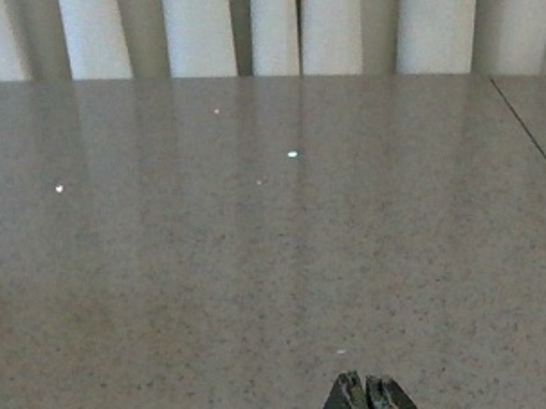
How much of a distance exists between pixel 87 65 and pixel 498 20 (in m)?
0.417

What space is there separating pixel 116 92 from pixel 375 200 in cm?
30.9

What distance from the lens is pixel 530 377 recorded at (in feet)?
1.107

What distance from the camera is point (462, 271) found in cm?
41.8

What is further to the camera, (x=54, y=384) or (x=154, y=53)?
(x=154, y=53)

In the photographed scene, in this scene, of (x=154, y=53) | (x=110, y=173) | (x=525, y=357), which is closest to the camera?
(x=525, y=357)

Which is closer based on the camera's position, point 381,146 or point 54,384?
point 54,384

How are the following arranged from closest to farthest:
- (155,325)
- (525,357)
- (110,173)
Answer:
(525,357), (155,325), (110,173)

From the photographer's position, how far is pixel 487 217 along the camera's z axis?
47.3 centimetres

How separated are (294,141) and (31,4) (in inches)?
13.30

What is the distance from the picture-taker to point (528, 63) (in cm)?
73.6

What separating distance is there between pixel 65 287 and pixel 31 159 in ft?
0.633

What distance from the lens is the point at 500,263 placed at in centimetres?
42.3

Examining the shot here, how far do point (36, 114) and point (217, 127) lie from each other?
6.59 inches

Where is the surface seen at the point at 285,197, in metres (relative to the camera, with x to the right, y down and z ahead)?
(0.009, -0.005, 0.503)

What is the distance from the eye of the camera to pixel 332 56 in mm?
726

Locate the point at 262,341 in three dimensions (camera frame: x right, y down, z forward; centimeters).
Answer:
(-0.5, 7.0, 36.5)

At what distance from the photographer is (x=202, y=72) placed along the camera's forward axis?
739mm

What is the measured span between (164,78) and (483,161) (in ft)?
1.089

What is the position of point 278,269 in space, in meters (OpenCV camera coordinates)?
(0.003, 0.039, 0.424)

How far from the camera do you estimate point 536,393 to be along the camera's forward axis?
0.328 metres

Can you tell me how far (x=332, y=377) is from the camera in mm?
341

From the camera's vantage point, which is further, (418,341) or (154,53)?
(154,53)
